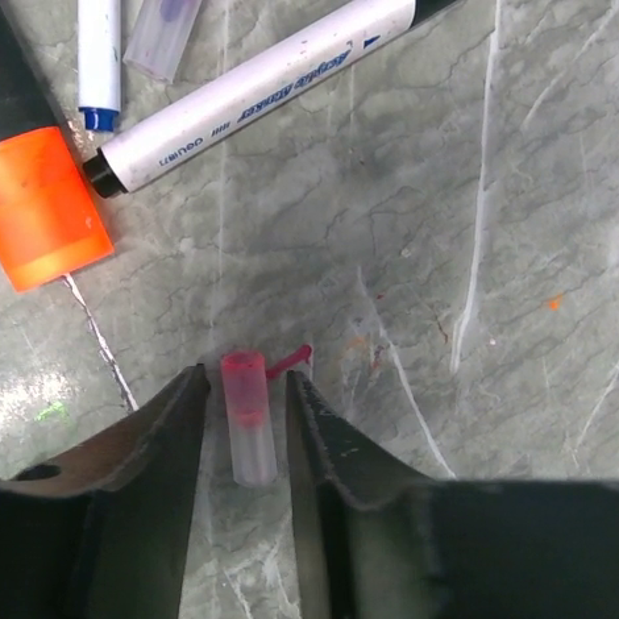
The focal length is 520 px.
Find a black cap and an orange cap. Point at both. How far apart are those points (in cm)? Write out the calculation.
Black cap: pixel (99, 171), depth ≈ 12.5 cm
Orange cap: pixel (23, 187), depth ≈ 11.8 cm
Gap in the image plane ≈ 1.6 cm
Depth gap = 12.5 - 11.8 = 0.7 cm
Distance = √(gap in the image plane² + depth gap²) = √(1.6² + 0.7²) = 1.7 cm
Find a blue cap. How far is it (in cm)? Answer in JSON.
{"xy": [99, 117], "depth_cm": 12.5}
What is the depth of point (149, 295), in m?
0.14
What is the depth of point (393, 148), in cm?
14.7
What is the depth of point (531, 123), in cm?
15.2
